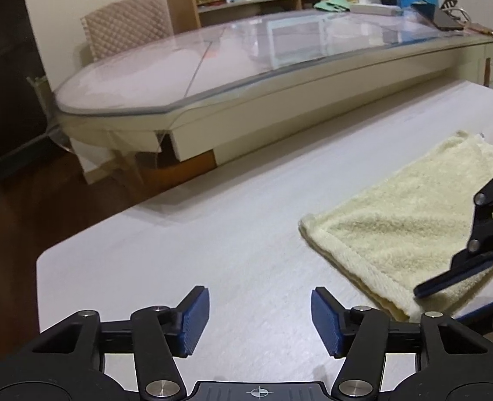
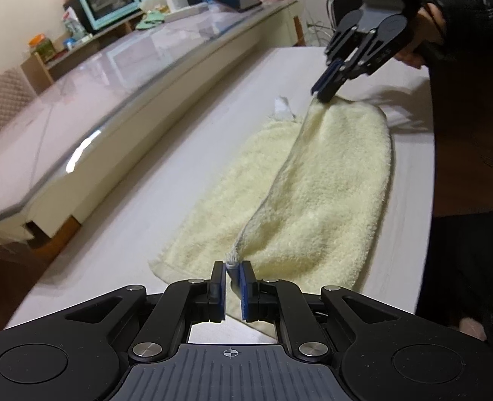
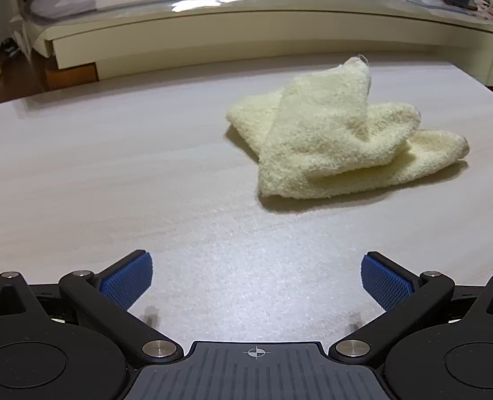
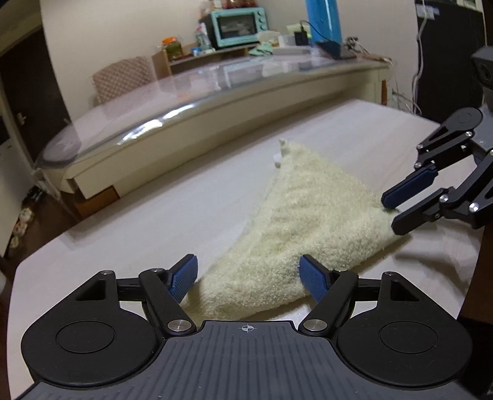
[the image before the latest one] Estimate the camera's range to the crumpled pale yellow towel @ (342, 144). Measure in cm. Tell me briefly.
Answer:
21.9 centimeters or so.
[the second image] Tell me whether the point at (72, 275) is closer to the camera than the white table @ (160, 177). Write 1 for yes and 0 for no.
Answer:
1
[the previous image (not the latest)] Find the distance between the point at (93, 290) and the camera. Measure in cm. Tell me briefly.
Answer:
The point at (93, 290) sits about 8.3 centimeters away.
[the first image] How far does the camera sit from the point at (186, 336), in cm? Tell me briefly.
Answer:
9.9 centimeters, roughly.
